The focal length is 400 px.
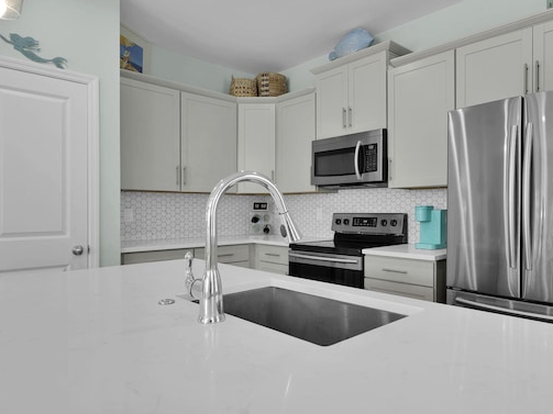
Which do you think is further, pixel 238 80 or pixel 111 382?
pixel 238 80

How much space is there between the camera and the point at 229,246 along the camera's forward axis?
370cm

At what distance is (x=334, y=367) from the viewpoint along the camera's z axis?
0.68 m

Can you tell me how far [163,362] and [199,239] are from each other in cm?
311

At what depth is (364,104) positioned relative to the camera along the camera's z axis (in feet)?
10.4

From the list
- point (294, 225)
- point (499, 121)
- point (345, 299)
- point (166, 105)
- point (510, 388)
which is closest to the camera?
point (510, 388)

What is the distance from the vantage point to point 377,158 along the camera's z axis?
9.90 feet

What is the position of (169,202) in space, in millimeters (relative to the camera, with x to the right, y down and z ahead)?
(-1033, -42, 3992)

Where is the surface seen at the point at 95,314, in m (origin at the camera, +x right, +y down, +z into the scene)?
(-0.47, 0.28, 1.07)

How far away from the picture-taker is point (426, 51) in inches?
108

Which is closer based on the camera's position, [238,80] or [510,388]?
[510,388]

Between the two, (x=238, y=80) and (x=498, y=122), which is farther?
(x=238, y=80)

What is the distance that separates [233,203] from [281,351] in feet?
12.4

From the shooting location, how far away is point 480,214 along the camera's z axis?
202 cm

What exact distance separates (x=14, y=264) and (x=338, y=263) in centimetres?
210

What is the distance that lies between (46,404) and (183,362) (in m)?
0.21

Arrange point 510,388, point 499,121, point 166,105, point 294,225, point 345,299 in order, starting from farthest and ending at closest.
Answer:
point 166,105 → point 499,121 → point 345,299 → point 294,225 → point 510,388

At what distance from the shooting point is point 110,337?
889 mm

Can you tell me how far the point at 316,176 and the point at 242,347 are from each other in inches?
111

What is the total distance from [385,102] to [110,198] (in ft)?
7.05

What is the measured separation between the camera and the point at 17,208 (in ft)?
8.55

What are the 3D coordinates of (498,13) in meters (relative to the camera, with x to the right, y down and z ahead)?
(1.57, -1.37, 2.72)

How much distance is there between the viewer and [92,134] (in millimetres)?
2869
